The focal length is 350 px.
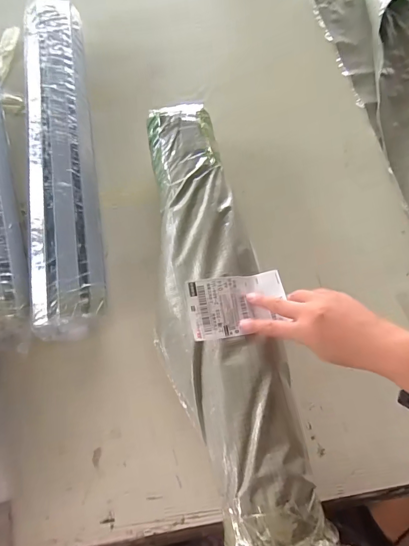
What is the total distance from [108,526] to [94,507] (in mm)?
28

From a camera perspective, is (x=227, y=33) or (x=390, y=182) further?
(x=227, y=33)

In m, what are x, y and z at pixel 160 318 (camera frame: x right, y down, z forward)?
(-0.060, 0.062, 0.472)

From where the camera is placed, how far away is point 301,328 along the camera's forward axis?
37.4cm

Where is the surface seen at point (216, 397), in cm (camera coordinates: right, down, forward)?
(1.4, 14.6, 40.8)

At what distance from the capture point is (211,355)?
42.4 centimetres

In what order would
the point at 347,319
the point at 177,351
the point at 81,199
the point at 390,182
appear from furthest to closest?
1. the point at 390,182
2. the point at 81,199
3. the point at 177,351
4. the point at 347,319

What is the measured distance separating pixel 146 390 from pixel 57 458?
0.455ft

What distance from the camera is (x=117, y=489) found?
0.439 metres

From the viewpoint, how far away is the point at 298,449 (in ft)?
1.280

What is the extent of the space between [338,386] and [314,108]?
51.6cm

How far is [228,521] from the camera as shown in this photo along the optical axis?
38.0 centimetres

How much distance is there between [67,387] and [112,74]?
1.863ft

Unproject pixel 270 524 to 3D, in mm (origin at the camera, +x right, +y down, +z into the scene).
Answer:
(69, 262, 356)

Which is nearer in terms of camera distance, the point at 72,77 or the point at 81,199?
the point at 81,199

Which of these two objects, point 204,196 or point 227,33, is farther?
point 227,33

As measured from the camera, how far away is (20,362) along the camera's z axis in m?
0.463

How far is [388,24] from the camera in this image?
75.0 cm

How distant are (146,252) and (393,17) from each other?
0.731m

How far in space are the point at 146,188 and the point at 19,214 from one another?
0.688 ft

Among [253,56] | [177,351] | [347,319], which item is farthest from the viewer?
[253,56]

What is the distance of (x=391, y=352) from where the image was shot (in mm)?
335

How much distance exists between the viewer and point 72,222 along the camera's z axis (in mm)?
487
